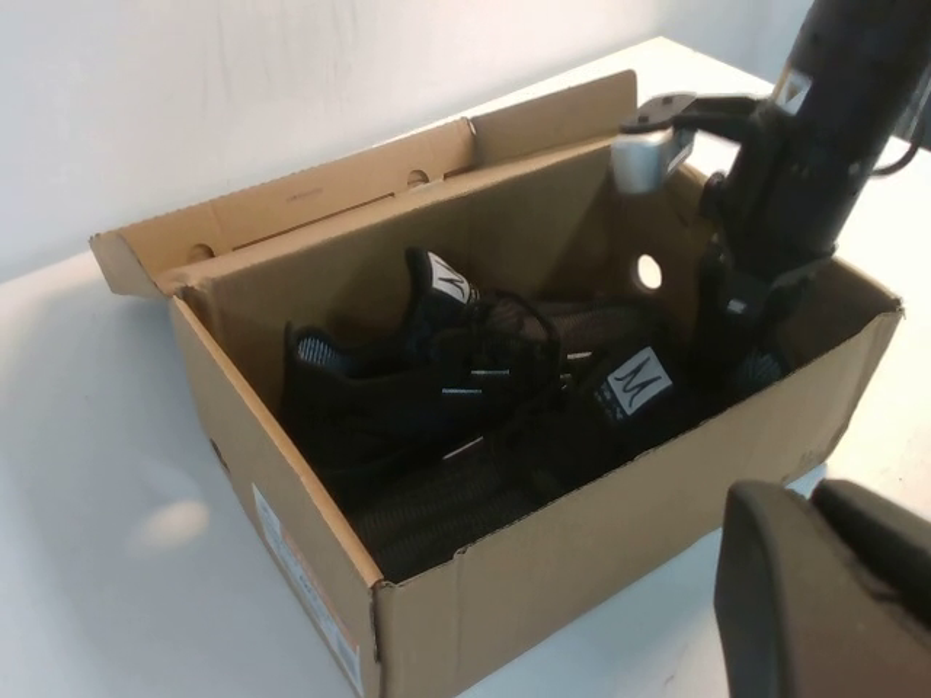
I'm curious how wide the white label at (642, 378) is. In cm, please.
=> 3.1 centimetres
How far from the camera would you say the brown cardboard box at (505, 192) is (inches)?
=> 21.3 inches
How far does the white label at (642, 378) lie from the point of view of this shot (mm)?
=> 482 millimetres
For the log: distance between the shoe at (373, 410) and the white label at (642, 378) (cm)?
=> 14.7 centimetres
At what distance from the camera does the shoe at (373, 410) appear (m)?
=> 0.463 metres
